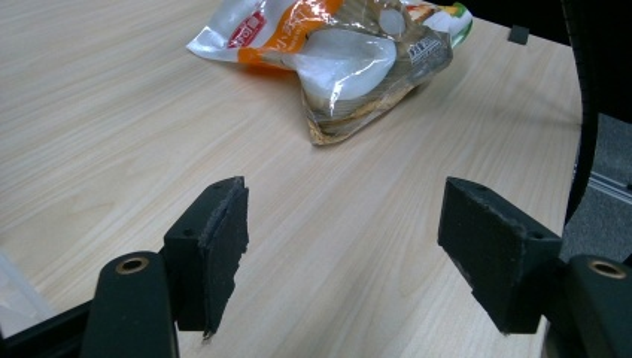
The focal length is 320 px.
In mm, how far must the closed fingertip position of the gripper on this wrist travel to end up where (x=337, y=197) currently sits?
97

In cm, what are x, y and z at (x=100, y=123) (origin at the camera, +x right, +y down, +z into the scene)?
(-15.9, -4.1, 23.8)

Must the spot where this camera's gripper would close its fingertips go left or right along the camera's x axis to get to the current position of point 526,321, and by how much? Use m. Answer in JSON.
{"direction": "right", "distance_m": 0.037}

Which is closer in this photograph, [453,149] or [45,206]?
[45,206]

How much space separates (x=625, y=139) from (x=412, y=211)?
5.267ft

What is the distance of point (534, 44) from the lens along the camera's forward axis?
14.95 inches

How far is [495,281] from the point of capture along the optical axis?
0.249 feet

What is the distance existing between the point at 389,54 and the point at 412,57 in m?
0.02

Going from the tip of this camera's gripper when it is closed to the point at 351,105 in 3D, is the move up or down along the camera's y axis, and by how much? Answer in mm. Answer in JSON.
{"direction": "up", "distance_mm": 60}

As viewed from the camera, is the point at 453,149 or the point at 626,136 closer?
the point at 453,149

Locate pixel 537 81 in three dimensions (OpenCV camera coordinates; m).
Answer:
(0.225, -0.098, 0.323)

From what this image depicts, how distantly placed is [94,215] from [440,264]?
20.3 cm

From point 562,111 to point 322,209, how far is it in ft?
0.83

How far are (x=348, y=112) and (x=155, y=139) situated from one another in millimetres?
140

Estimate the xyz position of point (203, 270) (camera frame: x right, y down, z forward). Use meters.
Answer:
(-0.024, 0.020, 0.070)

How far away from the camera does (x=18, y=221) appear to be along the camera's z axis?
18.2 cm

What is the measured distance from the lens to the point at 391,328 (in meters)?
0.16

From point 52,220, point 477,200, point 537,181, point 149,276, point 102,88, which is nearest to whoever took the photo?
point 149,276

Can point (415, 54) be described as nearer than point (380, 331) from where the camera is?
No

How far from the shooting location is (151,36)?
0.32 metres

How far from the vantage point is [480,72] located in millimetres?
327

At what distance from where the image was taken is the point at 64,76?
271mm

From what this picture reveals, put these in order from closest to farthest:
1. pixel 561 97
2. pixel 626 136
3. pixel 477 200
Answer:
pixel 477 200, pixel 561 97, pixel 626 136

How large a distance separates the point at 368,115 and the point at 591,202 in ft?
3.91

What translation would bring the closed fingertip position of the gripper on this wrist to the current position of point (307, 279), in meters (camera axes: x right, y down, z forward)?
(-0.014, 0.047, 0.059)

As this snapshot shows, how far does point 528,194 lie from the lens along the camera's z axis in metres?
0.22

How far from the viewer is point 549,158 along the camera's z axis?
0.25m
